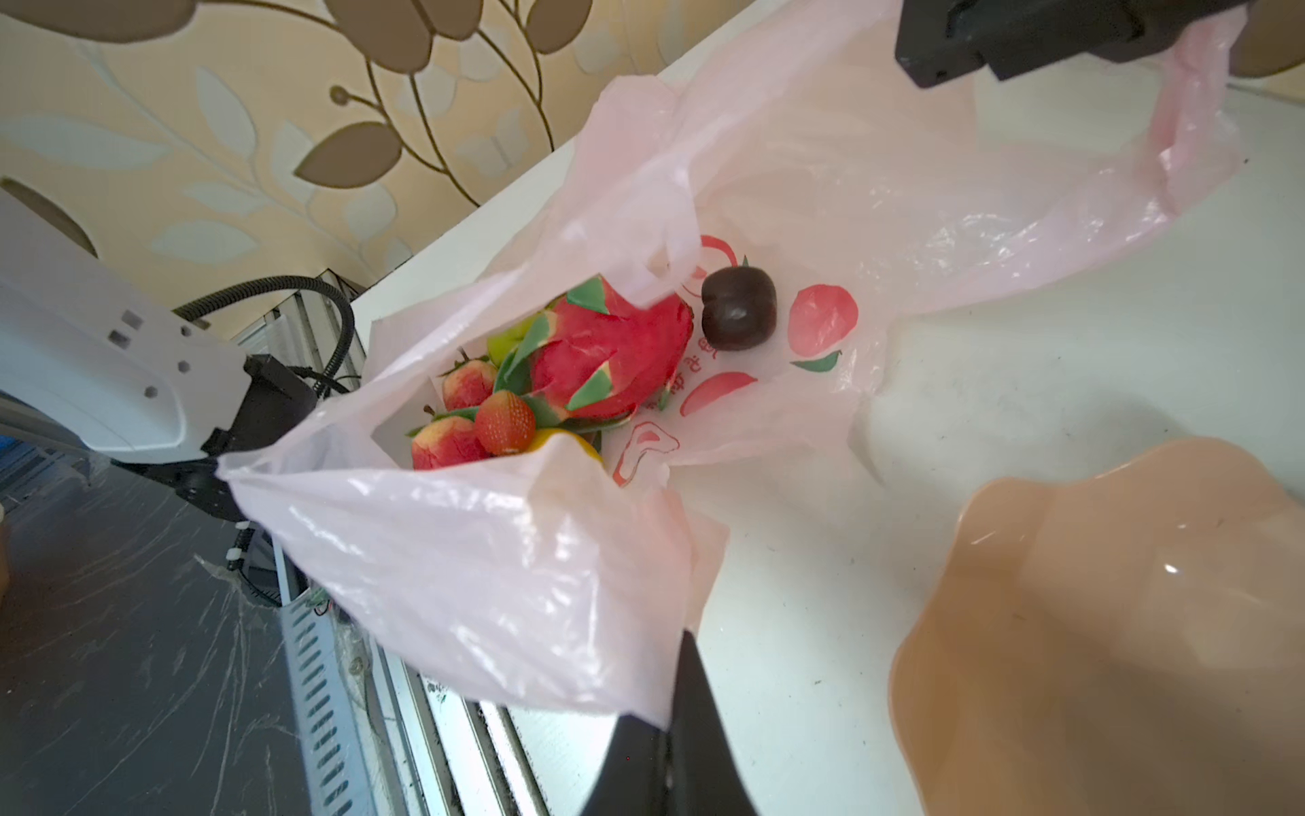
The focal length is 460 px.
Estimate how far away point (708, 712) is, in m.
0.073
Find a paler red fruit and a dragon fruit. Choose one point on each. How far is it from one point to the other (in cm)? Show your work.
Paler red fruit: pixel (505, 417), depth ≈ 26.5 cm
Dragon fruit: pixel (600, 352), depth ≈ 28.0 cm
Gap across the image ≈ 6.5 cm
Depth gap = 28.0 − 26.5 = 1.5 cm
Distance = √(gap across the image² + depth gap²) = √(6.5² + 1.5²) = 6.7 cm
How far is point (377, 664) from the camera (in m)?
0.326
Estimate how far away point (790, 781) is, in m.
0.243
